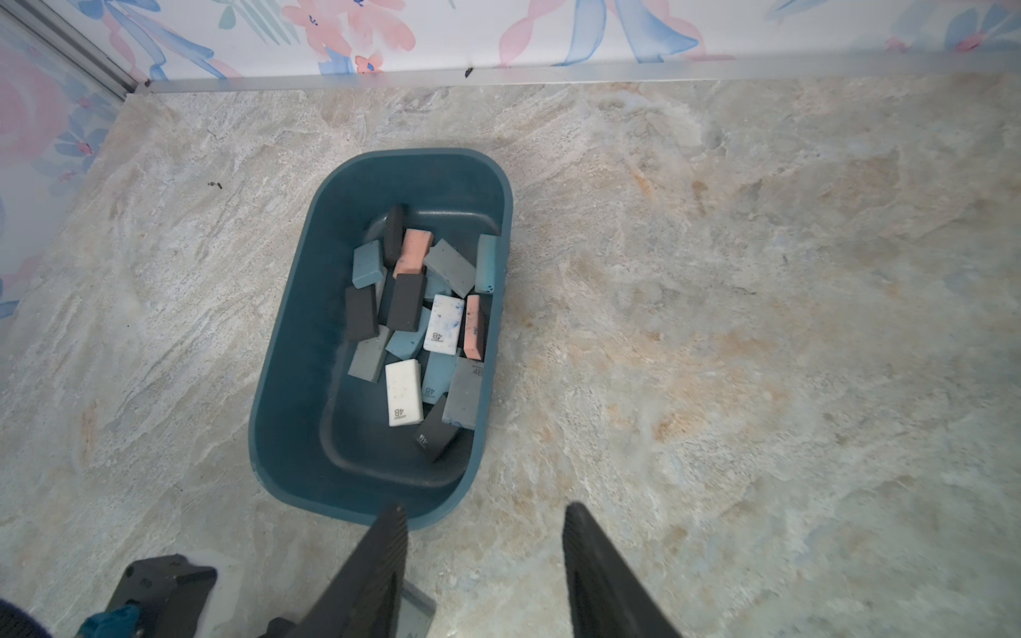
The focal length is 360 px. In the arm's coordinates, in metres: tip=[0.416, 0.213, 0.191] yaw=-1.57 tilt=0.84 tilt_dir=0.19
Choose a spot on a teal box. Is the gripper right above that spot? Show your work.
Teal box: pixel (299, 359)
Where the gripper would land: (539, 485)
Error right in the image: about -0.176 m
Error up in the image: about 0.082 m
Image right, in the arm's axes = (cos(yaw), sin(yaw)) = (cos(-1.57), sin(-1.57)) = (0.001, -1.000)
Image up, in the arm's axes = (-sin(yaw), cos(yaw)) = (1.000, 0.001)
Move = error right * image right + error up * image up = -0.176 * (0.001, -1.000) + 0.082 * (1.000, 0.001) = (0.082, 0.176) m
Target = tip + move = (0.416, 0.213) + (0.082, 0.176) = (0.498, 0.389) m
Length of the move = sqrt(0.082^2 + 0.176^2) = 0.194 m
Lined up (within 0.02 m)? 0.194 >= 0.02, so no
